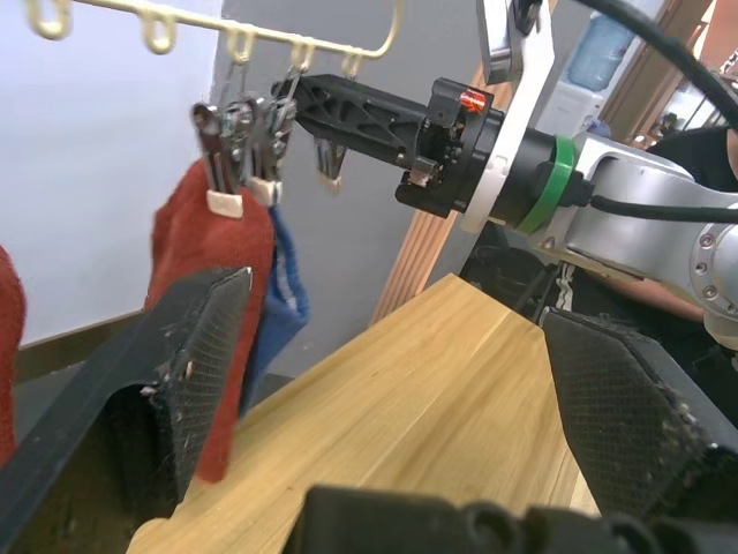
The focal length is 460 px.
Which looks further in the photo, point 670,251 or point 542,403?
point 542,403

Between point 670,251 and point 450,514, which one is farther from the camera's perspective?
point 670,251

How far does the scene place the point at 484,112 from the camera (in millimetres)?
194

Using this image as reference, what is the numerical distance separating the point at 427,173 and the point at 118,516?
0.171 meters

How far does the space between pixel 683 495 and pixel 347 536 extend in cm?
5.1

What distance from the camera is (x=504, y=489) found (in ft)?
1.238

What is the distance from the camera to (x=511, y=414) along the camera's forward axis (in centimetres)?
45.3

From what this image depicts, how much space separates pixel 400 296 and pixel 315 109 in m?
0.421

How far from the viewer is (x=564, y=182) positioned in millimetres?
197

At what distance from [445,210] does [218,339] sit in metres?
0.156

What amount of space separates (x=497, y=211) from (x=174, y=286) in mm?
164

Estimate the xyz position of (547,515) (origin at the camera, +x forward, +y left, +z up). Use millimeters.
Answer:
(50, -20, -27)

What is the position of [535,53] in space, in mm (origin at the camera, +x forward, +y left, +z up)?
(186, -70, 92)

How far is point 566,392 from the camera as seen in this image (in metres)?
0.094

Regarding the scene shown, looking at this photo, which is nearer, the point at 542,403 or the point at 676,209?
the point at 676,209

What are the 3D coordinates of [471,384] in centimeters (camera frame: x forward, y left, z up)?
(47.8, -11.0, -11.3)

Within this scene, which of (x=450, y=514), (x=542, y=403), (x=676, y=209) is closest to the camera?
(x=450, y=514)

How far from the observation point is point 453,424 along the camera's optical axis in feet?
1.389

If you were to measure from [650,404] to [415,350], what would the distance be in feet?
1.447

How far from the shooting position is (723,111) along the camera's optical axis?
0.472 ft

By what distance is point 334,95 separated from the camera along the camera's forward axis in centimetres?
19.9

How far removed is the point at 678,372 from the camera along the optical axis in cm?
7.3

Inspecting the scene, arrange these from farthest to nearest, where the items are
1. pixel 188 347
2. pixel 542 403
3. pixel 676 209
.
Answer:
1. pixel 542 403
2. pixel 676 209
3. pixel 188 347
